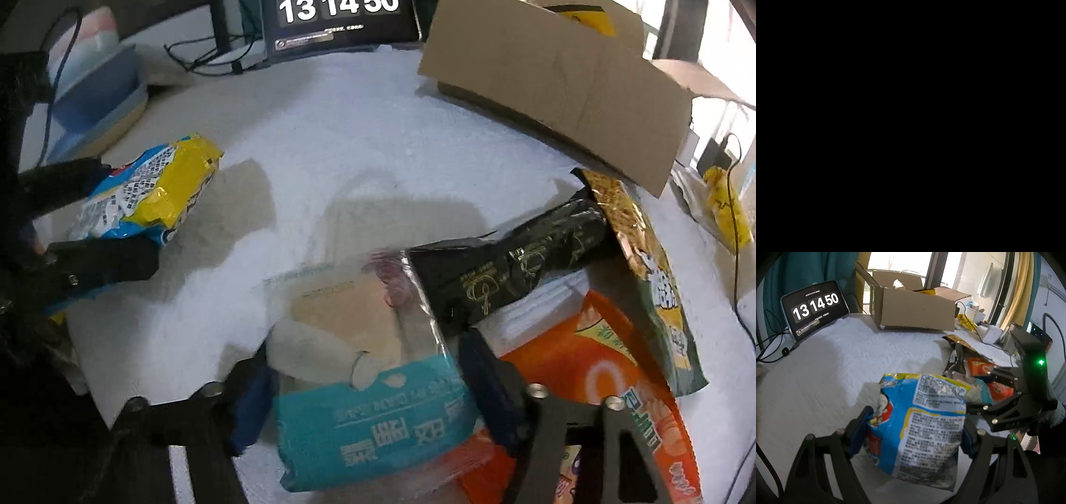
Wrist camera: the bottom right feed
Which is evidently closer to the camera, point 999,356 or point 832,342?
point 832,342

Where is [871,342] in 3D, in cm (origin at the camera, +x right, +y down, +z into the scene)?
(-9.3, -8.5, 27.0)

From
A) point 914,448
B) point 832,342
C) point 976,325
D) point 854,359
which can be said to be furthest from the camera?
point 976,325

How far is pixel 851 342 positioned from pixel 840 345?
0.029 meters

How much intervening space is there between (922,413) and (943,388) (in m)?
0.029

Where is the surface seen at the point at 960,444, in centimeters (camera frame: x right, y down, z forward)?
(4.1, 5.4, 7.9)

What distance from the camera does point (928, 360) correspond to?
259 millimetres

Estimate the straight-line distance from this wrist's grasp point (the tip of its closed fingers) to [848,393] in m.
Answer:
0.093

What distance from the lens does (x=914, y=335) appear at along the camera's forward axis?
347 millimetres

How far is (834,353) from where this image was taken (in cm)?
21.3

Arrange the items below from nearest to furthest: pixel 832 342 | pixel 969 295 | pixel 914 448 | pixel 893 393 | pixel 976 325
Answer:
pixel 914 448, pixel 893 393, pixel 832 342, pixel 969 295, pixel 976 325

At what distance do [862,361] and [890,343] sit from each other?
0.320ft

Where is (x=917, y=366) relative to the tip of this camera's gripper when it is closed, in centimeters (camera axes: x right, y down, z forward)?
(1.5, -5.6, 10.3)

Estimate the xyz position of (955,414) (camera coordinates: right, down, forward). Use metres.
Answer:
(0.037, 0.030, 0.089)

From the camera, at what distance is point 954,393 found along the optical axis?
0.099 meters

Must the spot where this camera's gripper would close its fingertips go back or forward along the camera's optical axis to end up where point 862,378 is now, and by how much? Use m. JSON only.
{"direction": "forward", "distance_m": 0.051}

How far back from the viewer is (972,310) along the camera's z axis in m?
0.513

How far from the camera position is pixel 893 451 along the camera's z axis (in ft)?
0.249

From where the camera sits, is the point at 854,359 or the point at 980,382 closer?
the point at 980,382

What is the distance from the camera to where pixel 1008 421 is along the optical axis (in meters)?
0.096

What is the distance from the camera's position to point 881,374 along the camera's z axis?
0.197 metres

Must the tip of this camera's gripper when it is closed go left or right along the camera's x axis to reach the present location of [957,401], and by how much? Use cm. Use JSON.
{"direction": "right", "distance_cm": 4.0}

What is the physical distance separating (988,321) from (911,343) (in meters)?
1.163

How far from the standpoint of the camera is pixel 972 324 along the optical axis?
449mm

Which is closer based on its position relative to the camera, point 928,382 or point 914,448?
point 914,448

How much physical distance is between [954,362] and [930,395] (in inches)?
6.58
